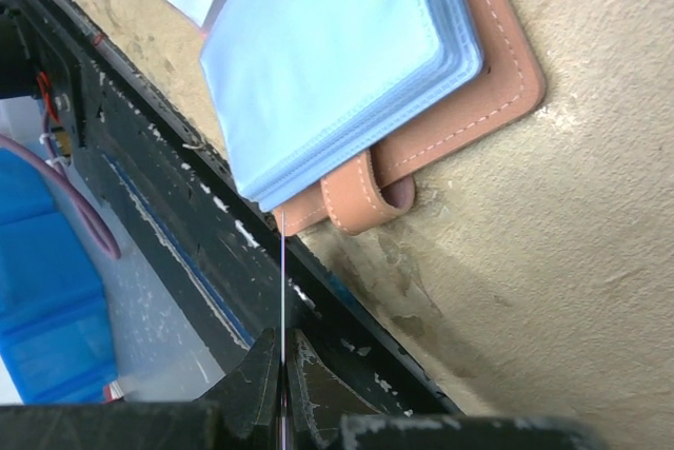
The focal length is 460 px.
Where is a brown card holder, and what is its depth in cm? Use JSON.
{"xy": [355, 197], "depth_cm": 12.4}
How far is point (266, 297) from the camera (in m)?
0.211
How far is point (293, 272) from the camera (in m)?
0.188
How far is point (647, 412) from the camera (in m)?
0.098
